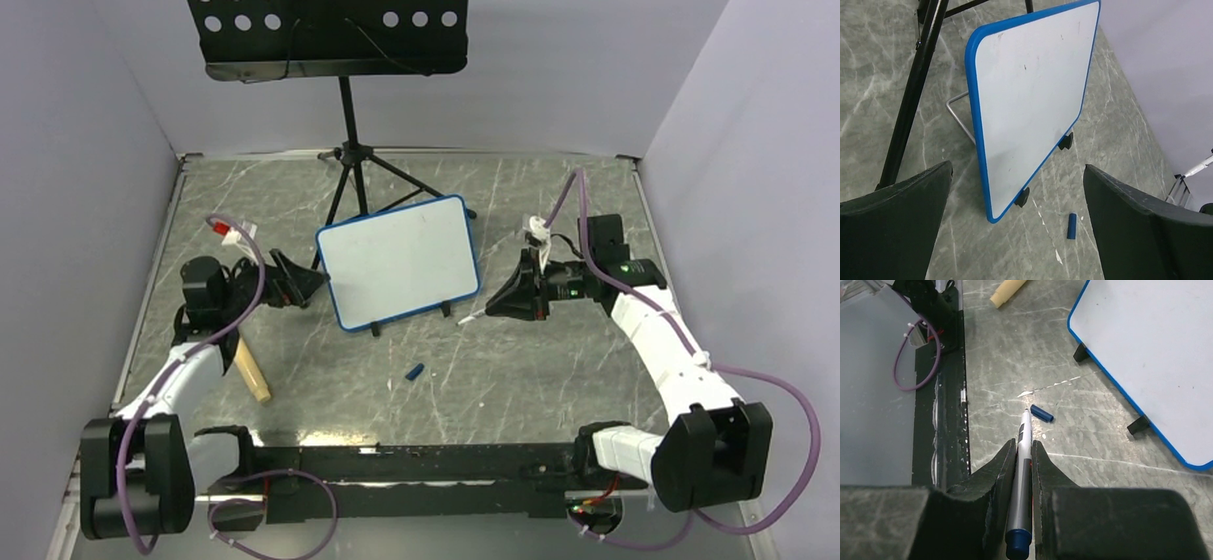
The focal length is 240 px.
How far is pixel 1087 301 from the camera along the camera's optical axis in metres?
0.356

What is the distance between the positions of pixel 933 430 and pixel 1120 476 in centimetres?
33.5

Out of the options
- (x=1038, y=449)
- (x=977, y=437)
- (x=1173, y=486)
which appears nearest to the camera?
(x=1038, y=449)

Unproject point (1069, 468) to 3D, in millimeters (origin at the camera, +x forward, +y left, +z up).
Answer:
(338, -63, -70)

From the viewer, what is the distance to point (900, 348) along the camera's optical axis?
0.572 metres

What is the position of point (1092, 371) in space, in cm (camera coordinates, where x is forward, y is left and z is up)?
(38.1, -10.8, 8.0)

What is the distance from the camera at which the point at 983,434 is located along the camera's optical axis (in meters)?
0.409

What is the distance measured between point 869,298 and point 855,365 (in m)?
0.256

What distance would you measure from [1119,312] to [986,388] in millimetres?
255

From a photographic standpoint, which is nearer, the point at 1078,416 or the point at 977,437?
the point at 1078,416

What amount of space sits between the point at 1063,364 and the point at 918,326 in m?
0.396

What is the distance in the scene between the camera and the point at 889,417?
1.642 ft

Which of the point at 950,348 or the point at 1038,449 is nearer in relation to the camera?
the point at 1038,449

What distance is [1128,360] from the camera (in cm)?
31.5

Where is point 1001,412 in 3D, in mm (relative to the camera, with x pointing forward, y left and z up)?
(412, 44, 14)

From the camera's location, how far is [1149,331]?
0.933 ft

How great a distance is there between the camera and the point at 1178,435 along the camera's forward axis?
0.274 meters

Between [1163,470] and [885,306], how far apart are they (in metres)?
0.793

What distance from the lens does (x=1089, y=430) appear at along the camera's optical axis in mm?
347

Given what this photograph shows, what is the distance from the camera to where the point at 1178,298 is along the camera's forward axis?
25.2 centimetres

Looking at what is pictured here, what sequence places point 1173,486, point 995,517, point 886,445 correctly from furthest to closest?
point 886,445 → point 1173,486 → point 995,517

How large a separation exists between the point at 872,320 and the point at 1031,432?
0.732 meters

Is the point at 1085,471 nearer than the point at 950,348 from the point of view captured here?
Yes
